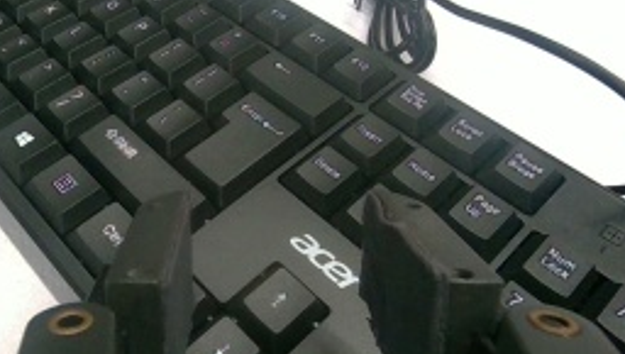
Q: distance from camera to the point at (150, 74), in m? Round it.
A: 0.17 m
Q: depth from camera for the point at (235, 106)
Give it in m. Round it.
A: 0.17 m
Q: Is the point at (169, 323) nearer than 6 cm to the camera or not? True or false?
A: false
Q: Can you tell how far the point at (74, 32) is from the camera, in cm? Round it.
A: 18 cm
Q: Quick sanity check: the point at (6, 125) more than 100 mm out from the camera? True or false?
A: true
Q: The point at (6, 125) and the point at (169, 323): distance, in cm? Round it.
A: 12 cm
